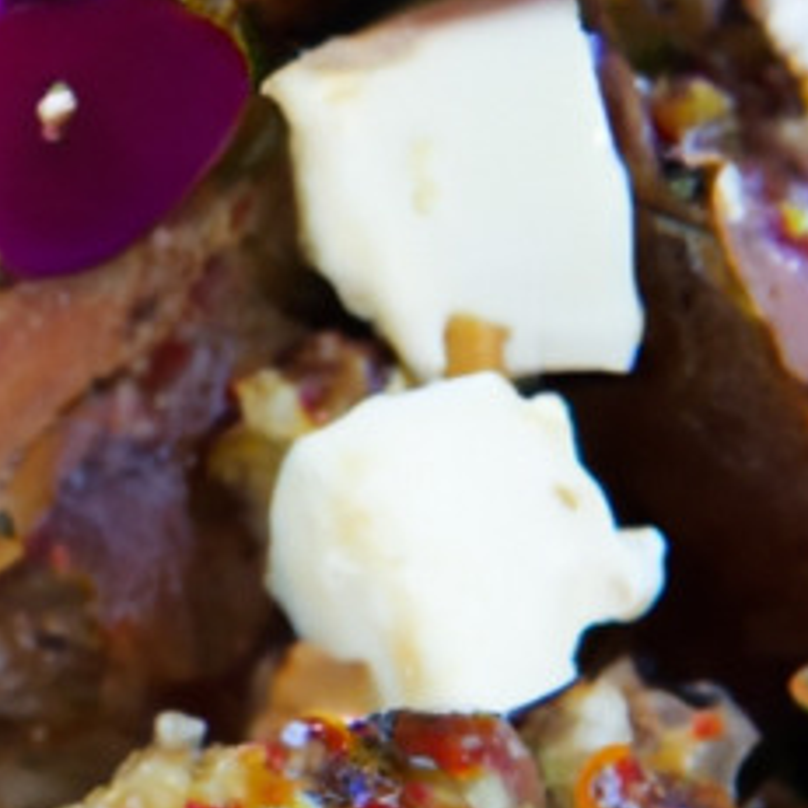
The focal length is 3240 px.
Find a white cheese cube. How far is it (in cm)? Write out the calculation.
Position in the image: (470, 180)
Opposite edges: (372, 29), (589, 365)
Apparent size = √((589 - 372)² + (365 - 29)²) = 400 px
True size ≈ 2.0 cm
Distance from the camera = focal length × true size / apparent size = 3240 × 2.0 / 400 = 16.2 cm
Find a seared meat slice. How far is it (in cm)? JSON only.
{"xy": [8, 515], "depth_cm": 15.8}
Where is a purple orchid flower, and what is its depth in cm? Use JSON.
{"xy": [82, 99], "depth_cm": 16.2}
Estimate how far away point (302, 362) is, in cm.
16.1
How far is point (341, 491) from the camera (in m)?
0.16
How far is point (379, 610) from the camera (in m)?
0.16
